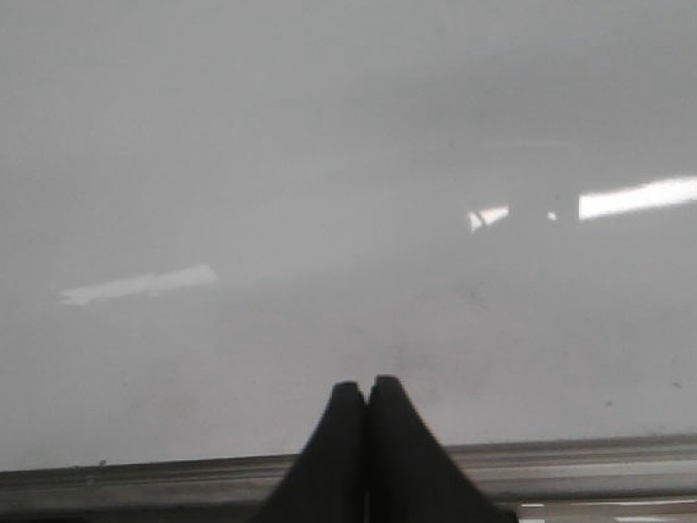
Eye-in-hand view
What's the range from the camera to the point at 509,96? Close to 20.7 cm.
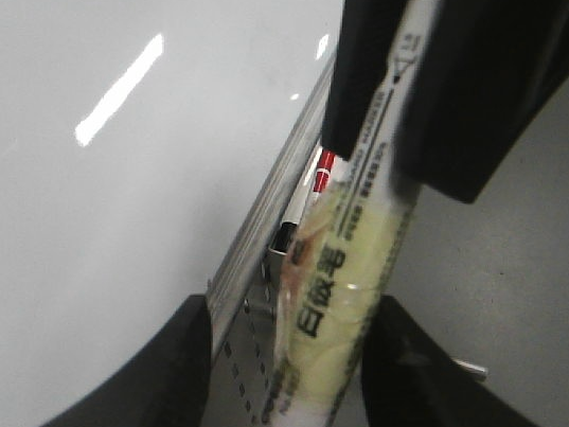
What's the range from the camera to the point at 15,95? Close to 20.7 cm.
